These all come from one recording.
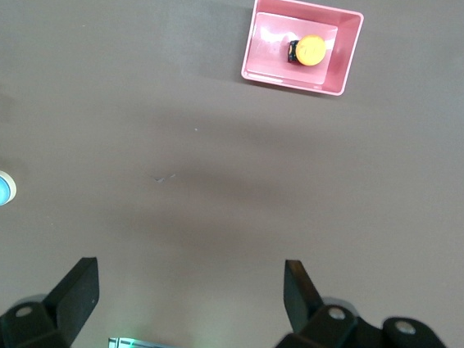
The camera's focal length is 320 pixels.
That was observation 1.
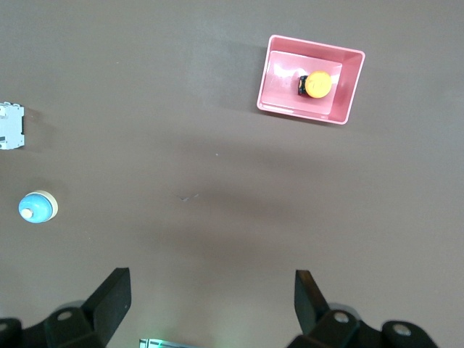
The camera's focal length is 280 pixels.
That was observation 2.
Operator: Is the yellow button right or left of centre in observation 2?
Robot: right
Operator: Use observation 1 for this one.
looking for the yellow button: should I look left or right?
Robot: right
